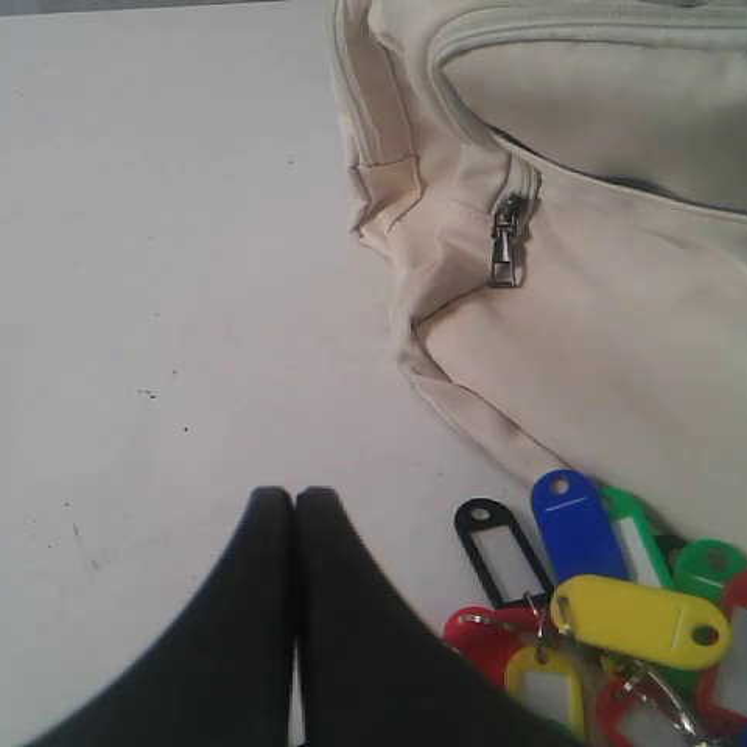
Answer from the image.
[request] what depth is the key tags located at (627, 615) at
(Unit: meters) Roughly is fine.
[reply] 0.22 m.
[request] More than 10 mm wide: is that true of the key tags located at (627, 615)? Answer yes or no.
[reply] Yes.
